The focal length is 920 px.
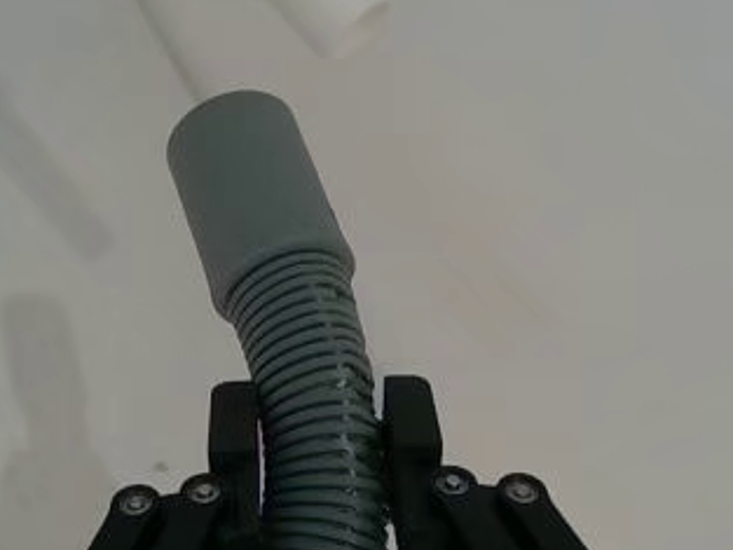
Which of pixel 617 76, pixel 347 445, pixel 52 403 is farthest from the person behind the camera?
pixel 617 76

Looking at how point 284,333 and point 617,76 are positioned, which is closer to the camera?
point 284,333

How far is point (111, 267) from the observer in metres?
0.354

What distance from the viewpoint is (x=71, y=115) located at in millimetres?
393

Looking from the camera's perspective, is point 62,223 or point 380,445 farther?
point 62,223

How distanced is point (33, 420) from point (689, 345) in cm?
27.6

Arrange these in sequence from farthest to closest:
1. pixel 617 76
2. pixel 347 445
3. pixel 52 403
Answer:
pixel 617 76 → pixel 52 403 → pixel 347 445

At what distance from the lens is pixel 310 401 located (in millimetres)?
161

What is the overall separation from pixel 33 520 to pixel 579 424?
0.258 m

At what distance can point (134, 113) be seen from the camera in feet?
1.386

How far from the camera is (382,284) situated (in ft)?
1.579

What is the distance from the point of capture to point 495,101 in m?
0.447

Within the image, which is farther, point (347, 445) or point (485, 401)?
point (485, 401)

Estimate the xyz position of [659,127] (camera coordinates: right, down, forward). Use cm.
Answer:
(12.4, -6.2, 40.6)

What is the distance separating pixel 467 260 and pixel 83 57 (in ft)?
0.683

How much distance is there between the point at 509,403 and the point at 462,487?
30.7 cm

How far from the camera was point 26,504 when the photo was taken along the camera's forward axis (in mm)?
273

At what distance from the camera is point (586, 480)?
0.433 m

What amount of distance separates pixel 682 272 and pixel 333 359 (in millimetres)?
283

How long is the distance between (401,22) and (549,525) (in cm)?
36.8

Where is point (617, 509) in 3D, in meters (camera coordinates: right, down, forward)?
(0.114, 0.107, 0.425)

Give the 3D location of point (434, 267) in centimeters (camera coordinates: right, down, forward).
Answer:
(3.4, -0.3, 47.4)

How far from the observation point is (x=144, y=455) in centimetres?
31.1
